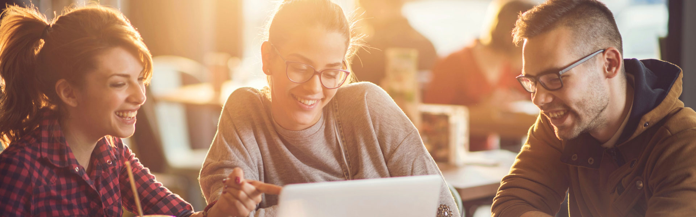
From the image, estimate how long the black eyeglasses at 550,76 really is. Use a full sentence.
Measured end to end, the black eyeglasses at 550,76 is approximately 0.5 ft.

